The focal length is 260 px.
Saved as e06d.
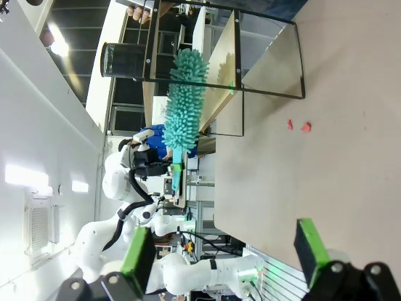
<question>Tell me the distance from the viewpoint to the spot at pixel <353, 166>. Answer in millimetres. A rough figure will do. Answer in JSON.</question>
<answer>{"answer_mm": 368}</answer>
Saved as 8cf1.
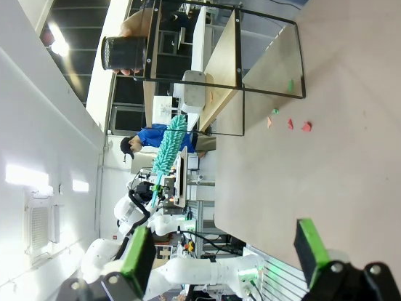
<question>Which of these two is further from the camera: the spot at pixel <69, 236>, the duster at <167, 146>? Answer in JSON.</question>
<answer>{"answer": "spot at pixel <69, 236>"}</answer>
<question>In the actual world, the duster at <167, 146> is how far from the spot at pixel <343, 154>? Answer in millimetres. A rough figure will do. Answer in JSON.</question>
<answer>{"answer_mm": 801}</answer>
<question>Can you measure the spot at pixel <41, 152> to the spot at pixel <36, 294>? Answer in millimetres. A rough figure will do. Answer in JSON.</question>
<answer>{"answer_mm": 1686}</answer>
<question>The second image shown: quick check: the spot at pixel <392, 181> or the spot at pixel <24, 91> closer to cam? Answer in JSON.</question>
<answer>{"answer": "spot at pixel <392, 181>"}</answer>
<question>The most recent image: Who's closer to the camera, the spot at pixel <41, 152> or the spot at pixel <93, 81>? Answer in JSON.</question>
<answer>{"answer": "spot at pixel <41, 152>"}</answer>
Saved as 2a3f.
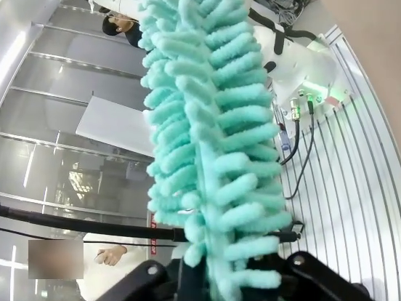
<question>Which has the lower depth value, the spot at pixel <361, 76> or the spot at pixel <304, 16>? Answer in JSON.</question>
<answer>{"answer": "spot at pixel <361, 76>"}</answer>
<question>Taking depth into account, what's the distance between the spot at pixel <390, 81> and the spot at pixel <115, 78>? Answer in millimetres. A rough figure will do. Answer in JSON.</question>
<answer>{"answer_mm": 3108}</answer>
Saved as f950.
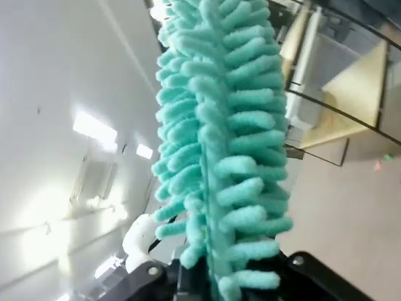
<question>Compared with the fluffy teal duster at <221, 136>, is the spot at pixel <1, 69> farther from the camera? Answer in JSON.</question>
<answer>{"answer": true}</answer>
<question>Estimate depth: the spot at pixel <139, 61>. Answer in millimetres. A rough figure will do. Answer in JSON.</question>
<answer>{"answer_mm": 3028}</answer>
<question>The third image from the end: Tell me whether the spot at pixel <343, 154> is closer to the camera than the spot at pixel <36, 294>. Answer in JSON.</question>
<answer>{"answer": true}</answer>
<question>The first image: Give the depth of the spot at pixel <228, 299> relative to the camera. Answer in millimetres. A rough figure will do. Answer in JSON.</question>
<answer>{"answer_mm": 2178}</answer>
